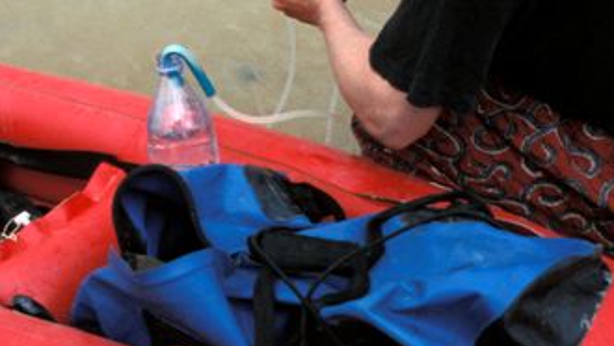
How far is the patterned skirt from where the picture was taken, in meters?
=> Around 1.45 meters.
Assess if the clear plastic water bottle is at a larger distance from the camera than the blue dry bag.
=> yes
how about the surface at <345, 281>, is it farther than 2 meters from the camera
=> no
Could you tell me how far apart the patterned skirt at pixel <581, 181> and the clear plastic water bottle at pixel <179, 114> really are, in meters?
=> About 0.58 meters.
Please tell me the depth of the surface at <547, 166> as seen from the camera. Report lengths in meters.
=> 1.46 meters, roughly.
